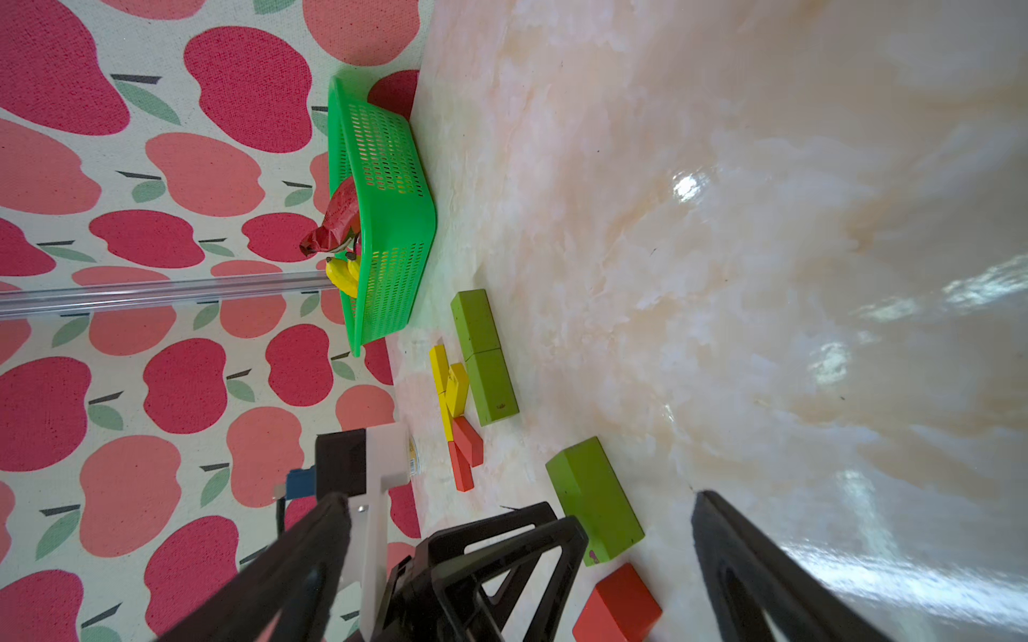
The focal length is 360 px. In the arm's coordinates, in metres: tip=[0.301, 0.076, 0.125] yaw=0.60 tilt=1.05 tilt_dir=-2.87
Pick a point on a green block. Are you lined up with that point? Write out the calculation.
Green block: pixel (583, 478)
Spot straight below the gripper: (753, 410)
Offset right in the picture: about -0.081 m
Offset up in the picture: about -0.071 m
Picture right, in the arm's axes = (cos(yaw), sin(yaw)) = (cos(0.60), sin(0.60)) = (0.825, 0.565)
Picture up, in the arm's axes = (-sin(yaw), cos(yaw)) = (-0.565, 0.825)
Move = offset right * picture right + offset up * picture up = -0.081 * (0.825, 0.565) + (-0.071) * (-0.565, 0.825) = (-0.027, -0.104) m
Target = tip + move = (0.301, 0.076) + (-0.027, -0.104) = (0.274, -0.028) m
Distance to move = sqrt((-0.027)^2 + (-0.104)^2) = 0.107 m
Lined up (within 0.02 m)? 0.107 >= 0.02, so no
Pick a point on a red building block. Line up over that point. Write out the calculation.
Red building block: pixel (622, 611)
Spot straight below the gripper: (753, 410)
Offset right in the picture: about -0.046 m
Offset up in the picture: about -0.131 m
Picture right, in the arm's axes = (cos(yaw), sin(yaw)) = (cos(0.60), sin(0.60)) = (0.825, 0.565)
Picture up, in the arm's axes = (-sin(yaw), cos(yaw)) = (-0.565, 0.825)
Move = offset right * picture right + offset up * picture up = -0.046 * (0.825, 0.565) + (-0.131) * (-0.565, 0.825) = (0.036, -0.134) m
Target = tip + move = (0.301, 0.076) + (0.036, -0.134) = (0.337, -0.058) m
Distance to move = sqrt(0.036^2 + (-0.134)^2) = 0.139 m
Lined up before the move (within 0.02 m)? 0.139 >= 0.02, so no
